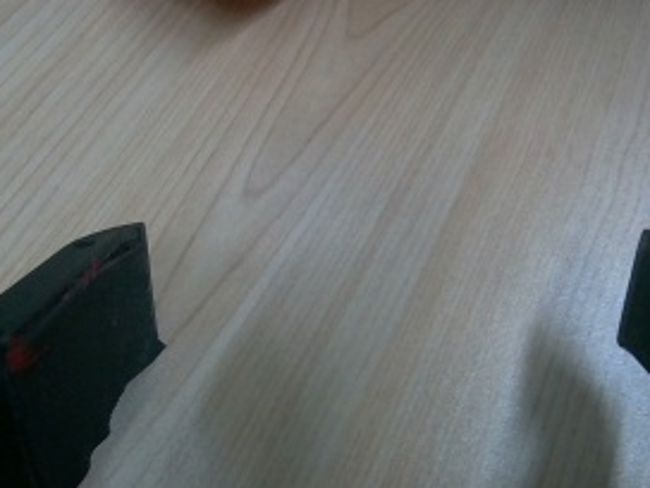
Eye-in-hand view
The depth of pixel column 65, row 328 is 3 in.
The depth of pixel column 646, row 142 is 5 in.
The depth of pixel column 579, row 116 is 5 in.
The depth of pixel column 362, row 39 is 6 in.
The depth of pixel column 87, row 137 is 6 in.
The depth of pixel column 481, row 25 is 6 in.
The distance separating pixel column 65, row 328 and pixel column 362, row 39 is roughly 5 in.
